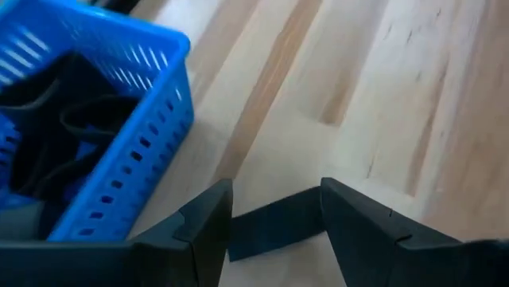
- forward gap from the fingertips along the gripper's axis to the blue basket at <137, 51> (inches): 1.6
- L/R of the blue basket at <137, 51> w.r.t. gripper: left
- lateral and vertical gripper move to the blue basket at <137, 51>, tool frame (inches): 2.8 left / 2.2 up
